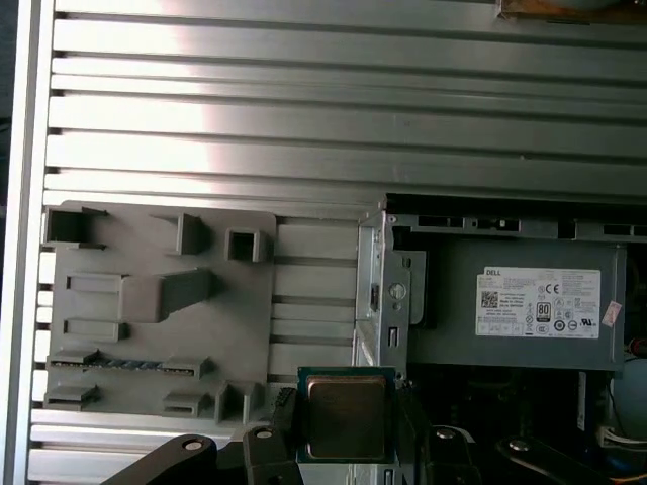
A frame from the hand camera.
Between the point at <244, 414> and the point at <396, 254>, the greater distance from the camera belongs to the point at <244, 414>.
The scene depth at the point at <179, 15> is forty-one centimetres.
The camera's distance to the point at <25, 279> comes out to forty-one centimetres.
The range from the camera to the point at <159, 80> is forty-one centimetres.
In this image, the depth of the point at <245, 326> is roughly forty centimetres.
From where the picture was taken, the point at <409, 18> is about forty-one centimetres away.
